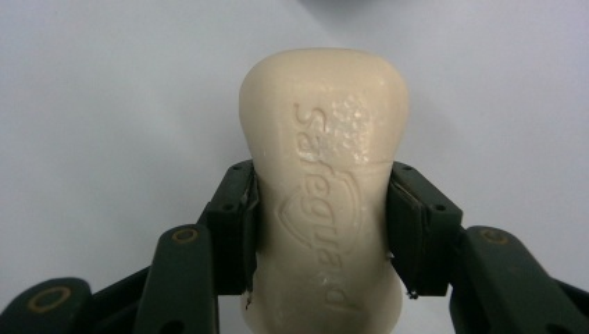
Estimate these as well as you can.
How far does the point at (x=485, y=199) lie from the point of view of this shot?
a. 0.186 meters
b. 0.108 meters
a
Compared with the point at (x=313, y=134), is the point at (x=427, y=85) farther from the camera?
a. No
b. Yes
b
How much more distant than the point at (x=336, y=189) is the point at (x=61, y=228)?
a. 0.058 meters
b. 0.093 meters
b
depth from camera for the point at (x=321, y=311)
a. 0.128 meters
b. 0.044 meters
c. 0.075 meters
c
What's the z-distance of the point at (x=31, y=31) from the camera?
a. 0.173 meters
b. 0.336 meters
a
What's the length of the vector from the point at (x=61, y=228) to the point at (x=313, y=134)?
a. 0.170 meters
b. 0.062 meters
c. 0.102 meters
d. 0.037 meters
a
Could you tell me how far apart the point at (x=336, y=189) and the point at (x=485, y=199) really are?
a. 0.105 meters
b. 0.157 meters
b
